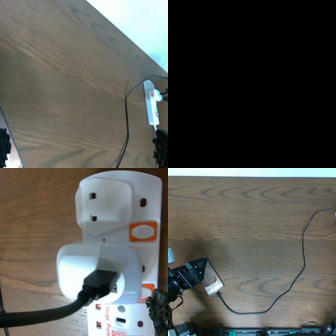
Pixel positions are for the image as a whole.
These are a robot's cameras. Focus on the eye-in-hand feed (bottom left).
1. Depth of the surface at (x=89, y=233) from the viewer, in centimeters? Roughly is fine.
The camera is 14 centimeters from the surface at (x=89, y=233).
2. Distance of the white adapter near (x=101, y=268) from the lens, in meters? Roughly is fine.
0.11 meters from the camera.
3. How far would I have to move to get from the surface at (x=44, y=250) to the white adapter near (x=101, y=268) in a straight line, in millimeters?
Roughly 110 millimeters in a straight line.
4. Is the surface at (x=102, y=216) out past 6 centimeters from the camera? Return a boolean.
True
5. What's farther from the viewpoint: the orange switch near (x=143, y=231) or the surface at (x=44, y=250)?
The surface at (x=44, y=250) is farther.
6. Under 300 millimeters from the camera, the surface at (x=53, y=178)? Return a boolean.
True
